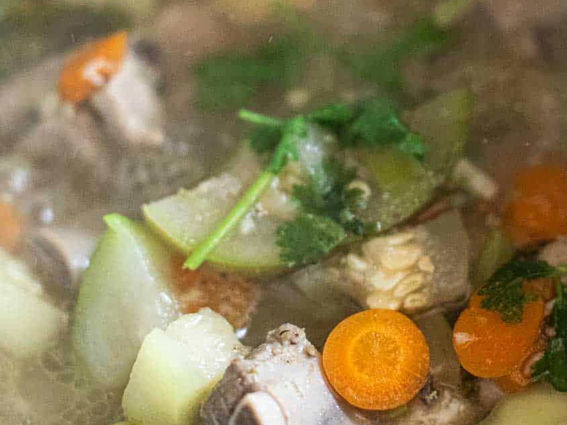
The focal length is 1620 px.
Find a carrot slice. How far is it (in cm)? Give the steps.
Location: (376, 359)
Endpoints: (322, 356), (428, 362)
Apparent span = √((428 − 322)² + (362 − 356)²) = 106 px
Actual span ≈ 2.7 cm
Distance = focal length × actual span / apparent span = 1620 × 2.7 / 106 = 41.3 cm
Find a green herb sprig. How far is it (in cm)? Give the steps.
Location: (307, 44)
Endpoints: (198, 82), (472, 5)
Apparent span = √((472 − 198)² + (82 − 5)²) = 285 px
Actual span ≈ 8.9 cm
Distance = focal length × actual span / apparent span = 1620 × 8.9 / 285 = 50.6 cm
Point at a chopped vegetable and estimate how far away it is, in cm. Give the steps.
Location: (122, 300)
Endpoints: (101, 383), (141, 225)
Apparent span = √((141 − 101)² + (383 − 225)²) = 163 px
Actual span ≈ 4.4 cm
Distance = focal length × actual span / apparent span = 1620 × 4.4 / 163 = 43.7 cm
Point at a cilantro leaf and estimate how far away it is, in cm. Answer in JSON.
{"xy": [566, 339], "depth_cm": 42.4}
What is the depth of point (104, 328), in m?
0.436
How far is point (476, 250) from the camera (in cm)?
45.2
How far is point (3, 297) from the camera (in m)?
0.450
